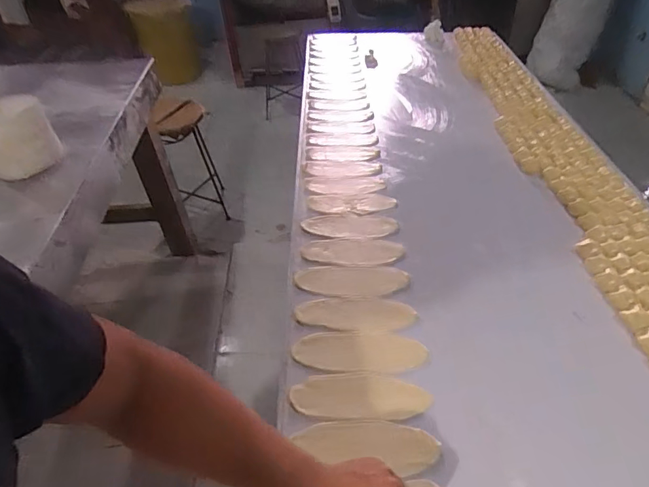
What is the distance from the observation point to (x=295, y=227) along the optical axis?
94.1 centimetres

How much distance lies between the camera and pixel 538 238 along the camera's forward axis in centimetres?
90.8

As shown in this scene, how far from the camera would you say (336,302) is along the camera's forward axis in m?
0.789

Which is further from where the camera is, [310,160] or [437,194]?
[310,160]

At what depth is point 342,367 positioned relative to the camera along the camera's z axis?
2.258ft

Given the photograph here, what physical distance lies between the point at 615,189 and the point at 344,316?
70.7 centimetres

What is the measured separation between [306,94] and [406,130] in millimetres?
376

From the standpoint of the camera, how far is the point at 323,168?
44.24 inches

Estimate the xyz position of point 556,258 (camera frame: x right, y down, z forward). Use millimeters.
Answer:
(453, 29, 856)

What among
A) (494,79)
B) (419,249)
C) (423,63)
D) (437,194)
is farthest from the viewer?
(423,63)

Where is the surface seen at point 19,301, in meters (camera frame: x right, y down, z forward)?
(-0.190, 0.037, 0.295)

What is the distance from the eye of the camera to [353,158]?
3.825 ft

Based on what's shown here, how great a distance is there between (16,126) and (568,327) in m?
1.286

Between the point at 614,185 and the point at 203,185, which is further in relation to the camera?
the point at 203,185

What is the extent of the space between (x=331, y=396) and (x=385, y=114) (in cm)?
95.2

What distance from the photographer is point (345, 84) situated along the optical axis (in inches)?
62.28

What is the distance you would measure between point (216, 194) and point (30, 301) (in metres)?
2.127

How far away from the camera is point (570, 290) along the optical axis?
0.794 m

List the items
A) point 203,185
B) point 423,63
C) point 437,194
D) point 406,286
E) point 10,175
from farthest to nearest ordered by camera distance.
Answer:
point 203,185
point 423,63
point 10,175
point 437,194
point 406,286

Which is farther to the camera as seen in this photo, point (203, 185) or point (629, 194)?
point (203, 185)

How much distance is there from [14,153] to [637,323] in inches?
54.09

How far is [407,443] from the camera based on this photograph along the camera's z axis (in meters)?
0.592

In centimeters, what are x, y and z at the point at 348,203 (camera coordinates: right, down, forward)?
(5.5, -8.9, 100.5)
